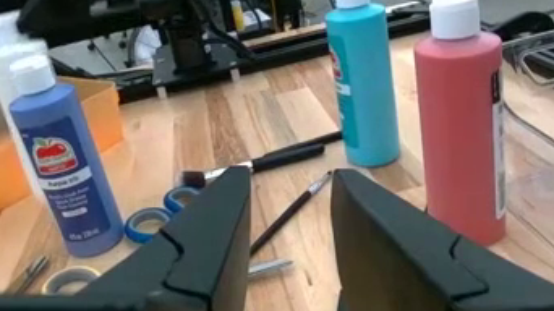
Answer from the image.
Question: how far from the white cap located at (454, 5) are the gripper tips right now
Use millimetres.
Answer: The white cap located at (454, 5) is located 230 millimetres from the end effector's fingertips.

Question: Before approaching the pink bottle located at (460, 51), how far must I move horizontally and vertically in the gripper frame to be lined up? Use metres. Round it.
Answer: In the end effector's frame, pointing the fingers straight at the pink bottle located at (460, 51) calls for a shift of 0.11 metres to the right and 0.02 metres down.

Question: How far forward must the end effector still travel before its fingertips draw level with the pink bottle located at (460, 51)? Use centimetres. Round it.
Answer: The pink bottle located at (460, 51) lies ahead of the gripper tips, along the gripper axis, by 19 centimetres.

